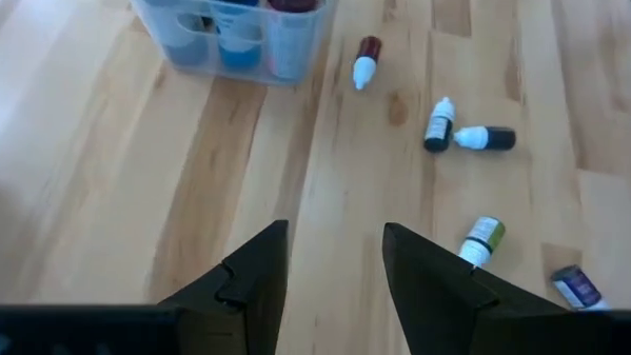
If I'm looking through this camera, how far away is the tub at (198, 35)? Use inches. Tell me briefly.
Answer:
Approximately 9.1 inches.
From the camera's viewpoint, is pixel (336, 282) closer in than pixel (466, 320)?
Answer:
No
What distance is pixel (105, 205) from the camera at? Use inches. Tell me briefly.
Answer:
Around 9.0 inches.
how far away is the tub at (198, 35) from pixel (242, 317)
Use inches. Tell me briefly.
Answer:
roughly 8.8 inches
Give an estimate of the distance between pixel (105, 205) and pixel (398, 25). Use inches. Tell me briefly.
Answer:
Around 11.4 inches, point to point.
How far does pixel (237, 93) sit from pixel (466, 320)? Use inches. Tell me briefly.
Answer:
Looks like 9.8 inches.
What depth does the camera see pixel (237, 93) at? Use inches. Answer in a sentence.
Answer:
The depth is 10.8 inches.
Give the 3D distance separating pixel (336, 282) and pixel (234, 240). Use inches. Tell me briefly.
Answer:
Best guess: 2.9 inches.
